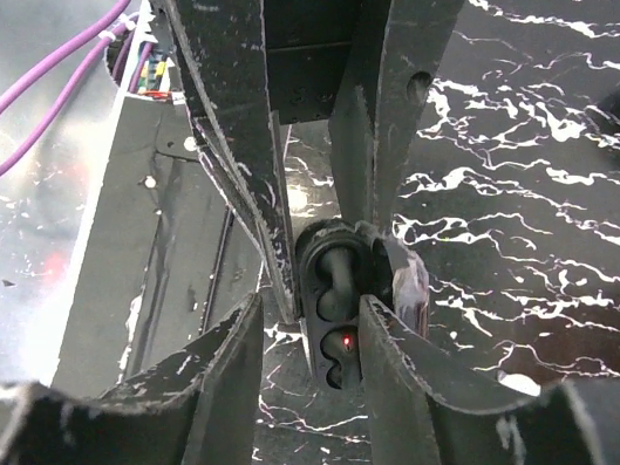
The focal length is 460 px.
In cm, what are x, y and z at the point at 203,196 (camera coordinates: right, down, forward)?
(-10.2, -3.5, 44.1)

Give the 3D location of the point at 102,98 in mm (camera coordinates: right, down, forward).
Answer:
(-202, -130, 447)

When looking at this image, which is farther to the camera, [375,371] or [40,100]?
[40,100]

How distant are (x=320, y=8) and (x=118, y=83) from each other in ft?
1.261

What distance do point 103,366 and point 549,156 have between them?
48.9 cm

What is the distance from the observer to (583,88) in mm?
503

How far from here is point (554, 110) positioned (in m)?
0.495

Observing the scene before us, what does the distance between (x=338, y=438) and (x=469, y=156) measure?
309 mm

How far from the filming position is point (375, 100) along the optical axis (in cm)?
13.1

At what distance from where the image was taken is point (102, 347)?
41.0 centimetres

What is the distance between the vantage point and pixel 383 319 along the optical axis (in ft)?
0.372

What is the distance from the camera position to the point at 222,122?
12.2cm

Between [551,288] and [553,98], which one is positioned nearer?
[551,288]

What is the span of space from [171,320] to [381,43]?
360 millimetres

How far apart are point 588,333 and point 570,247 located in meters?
0.089

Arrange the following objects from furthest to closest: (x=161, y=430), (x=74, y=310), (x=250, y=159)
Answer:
(x=74, y=310), (x=250, y=159), (x=161, y=430)

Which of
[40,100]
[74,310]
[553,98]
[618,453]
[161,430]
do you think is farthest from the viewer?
[553,98]

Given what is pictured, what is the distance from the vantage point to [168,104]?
45.0cm

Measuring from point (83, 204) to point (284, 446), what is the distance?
291 mm

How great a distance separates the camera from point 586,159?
490 mm

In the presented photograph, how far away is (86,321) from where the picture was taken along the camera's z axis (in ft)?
1.352

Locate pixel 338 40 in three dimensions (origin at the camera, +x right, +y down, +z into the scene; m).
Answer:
(0.009, -0.059, 0.141)

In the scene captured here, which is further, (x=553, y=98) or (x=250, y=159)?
(x=553, y=98)
